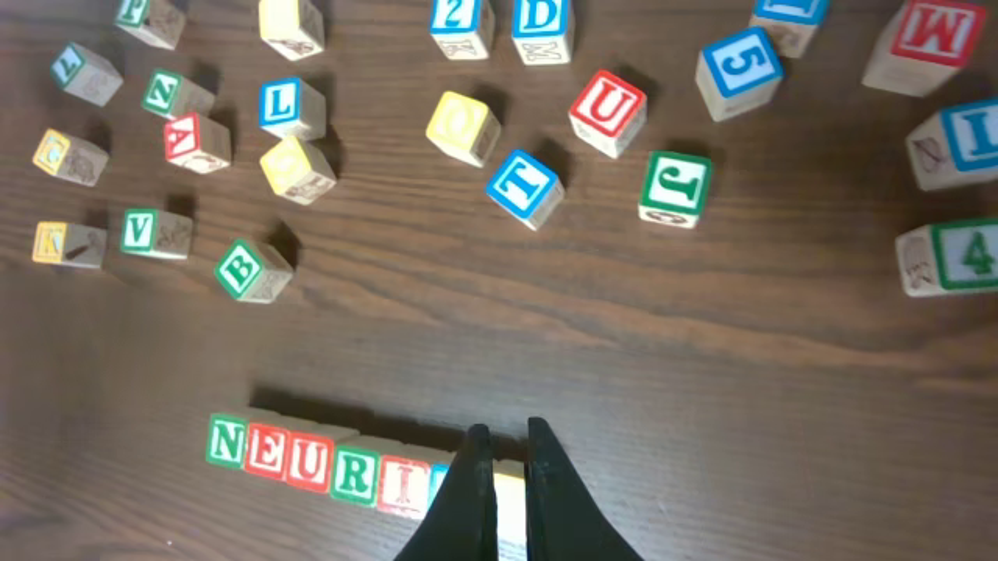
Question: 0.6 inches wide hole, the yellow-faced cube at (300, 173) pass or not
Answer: no

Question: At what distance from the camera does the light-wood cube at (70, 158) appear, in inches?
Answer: 15

